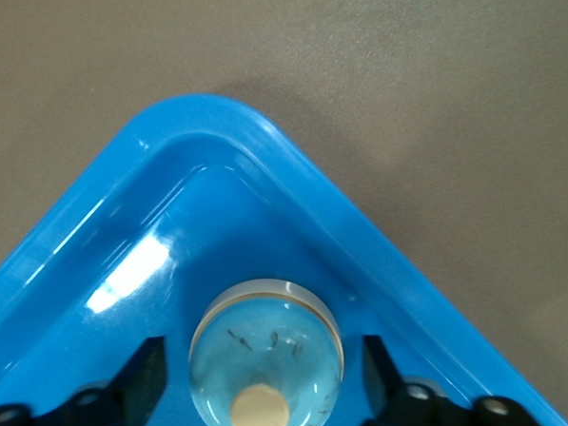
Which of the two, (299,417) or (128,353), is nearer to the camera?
(299,417)

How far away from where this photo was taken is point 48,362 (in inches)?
6.32

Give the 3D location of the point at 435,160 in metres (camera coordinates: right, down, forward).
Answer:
(0.062, -0.022, 0.149)

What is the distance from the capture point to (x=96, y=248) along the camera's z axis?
0.443 feet

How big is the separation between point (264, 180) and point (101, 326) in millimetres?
99

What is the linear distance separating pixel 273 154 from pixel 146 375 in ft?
0.294

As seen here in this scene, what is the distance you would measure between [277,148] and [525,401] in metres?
0.125

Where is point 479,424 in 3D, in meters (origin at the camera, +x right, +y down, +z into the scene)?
(0.051, 0.055, 0.094)

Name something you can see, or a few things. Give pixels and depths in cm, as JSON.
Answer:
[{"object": "light-blue domed bell", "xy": [266, 362], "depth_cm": 12.5}]

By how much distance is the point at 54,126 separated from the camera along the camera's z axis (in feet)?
0.497

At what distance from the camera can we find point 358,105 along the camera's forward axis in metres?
0.146

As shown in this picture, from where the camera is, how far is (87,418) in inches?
3.87

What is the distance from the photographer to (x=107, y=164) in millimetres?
115

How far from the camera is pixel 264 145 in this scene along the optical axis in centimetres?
11.7

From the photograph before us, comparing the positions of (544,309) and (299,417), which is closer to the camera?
(299,417)

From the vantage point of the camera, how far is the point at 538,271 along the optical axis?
155 millimetres

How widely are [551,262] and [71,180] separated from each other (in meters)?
0.206
